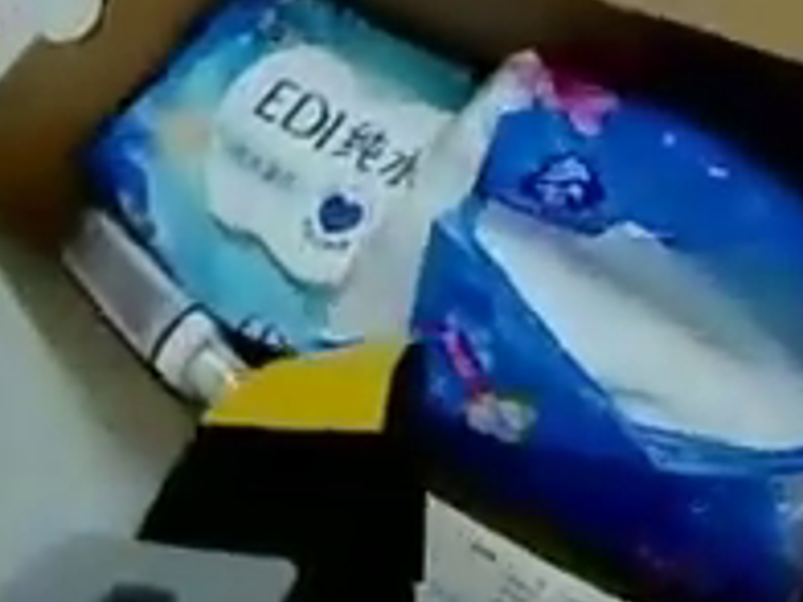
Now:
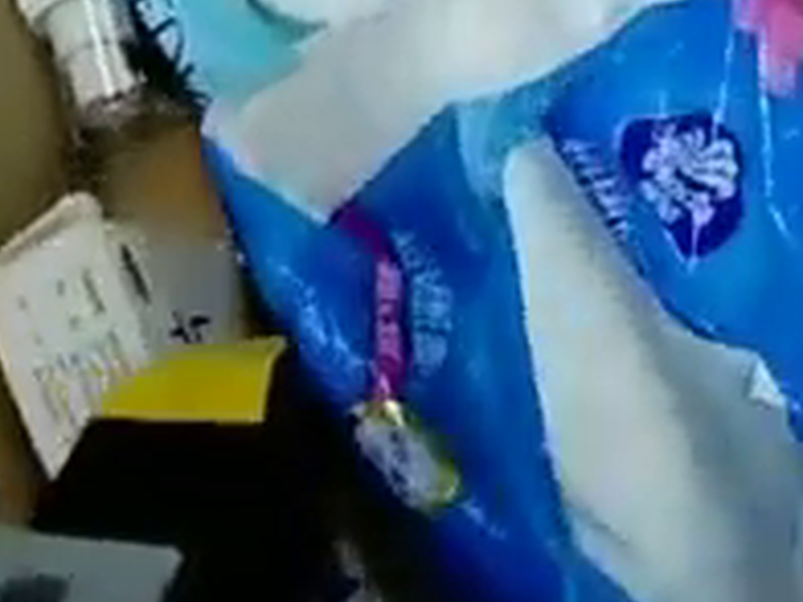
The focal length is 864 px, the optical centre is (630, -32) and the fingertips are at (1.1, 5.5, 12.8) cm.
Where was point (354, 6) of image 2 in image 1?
[371, 254]
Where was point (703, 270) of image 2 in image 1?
[594, 211]
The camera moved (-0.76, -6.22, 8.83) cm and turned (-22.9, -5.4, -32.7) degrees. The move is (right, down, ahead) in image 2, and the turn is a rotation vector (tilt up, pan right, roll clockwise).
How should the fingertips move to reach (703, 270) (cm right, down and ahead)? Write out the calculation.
Same point in image 1: (594, 211)
Lens distortion: small
Without the rotation = (594, 211) rotated by (22.9, 5.4, 32.7) degrees = (646, -157)
Parallax in y = -157 - 270 = -427 px
Pixels from centre = -157 - (-32) = -125 px
Depth = (focal length · move down - pixels from centre · move ahead) / parallax = (864 · (-6.22) - (-125) · 8.83) / (-427) = (-5374.08 - (-1103.75)) / (-427) = -4270.33 / (-427) = 10.0 cm
Right of the camera ≈ 0.9 cm
Down from the camera ≈ 3.7 cm
From the fingertips = (right, down, depth) - fingertips = (0.9, 3.7, 10.0) - (1.1, 5.5, 12.8) = (-0.2, -1.8, -2.8) cm
If I closed now, would that point be between the fingertips? no
